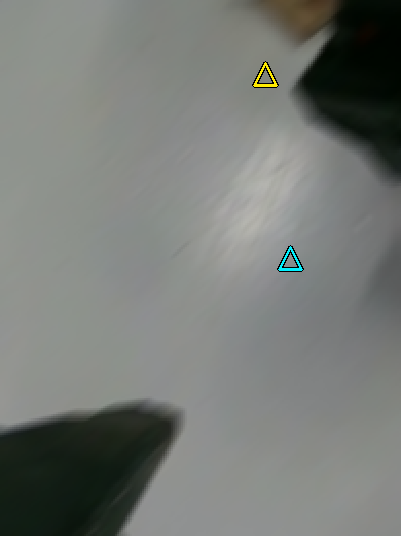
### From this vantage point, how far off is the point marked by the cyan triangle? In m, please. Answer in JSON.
{"estimate_m": 0.401}

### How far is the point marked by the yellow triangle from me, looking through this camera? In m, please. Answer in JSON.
{"estimate_m": 0.434}

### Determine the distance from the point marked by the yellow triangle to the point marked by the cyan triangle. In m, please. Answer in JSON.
{"estimate_m": 0.115}

